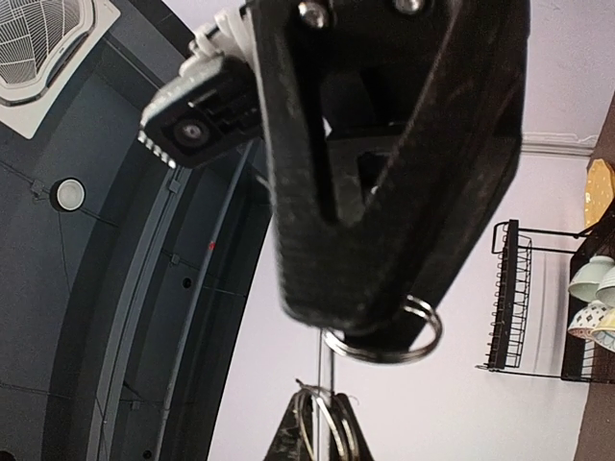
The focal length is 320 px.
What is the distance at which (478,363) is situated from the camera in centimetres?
62.1

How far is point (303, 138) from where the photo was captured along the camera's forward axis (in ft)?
0.211

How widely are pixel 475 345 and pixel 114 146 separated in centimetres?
267.5

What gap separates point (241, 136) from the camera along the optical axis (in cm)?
13.3

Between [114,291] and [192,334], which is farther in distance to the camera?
[192,334]

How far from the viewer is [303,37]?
0.067 m

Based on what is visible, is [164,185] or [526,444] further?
[164,185]

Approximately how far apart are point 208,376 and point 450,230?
3.477m

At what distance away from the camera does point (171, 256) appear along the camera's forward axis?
2.872 metres

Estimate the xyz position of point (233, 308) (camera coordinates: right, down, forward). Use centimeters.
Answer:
(-86.7, 71.0, 320.3)

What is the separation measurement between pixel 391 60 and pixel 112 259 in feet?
8.765

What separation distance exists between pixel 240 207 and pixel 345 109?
3.708 metres

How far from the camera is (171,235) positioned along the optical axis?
284.8 centimetres

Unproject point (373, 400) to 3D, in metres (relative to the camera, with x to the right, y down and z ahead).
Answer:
(0.132, 0.378, 0.692)

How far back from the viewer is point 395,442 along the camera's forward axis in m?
0.629

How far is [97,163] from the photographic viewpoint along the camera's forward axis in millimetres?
2042

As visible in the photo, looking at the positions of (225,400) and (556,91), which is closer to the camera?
(556,91)

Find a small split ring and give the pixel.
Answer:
(384, 336)
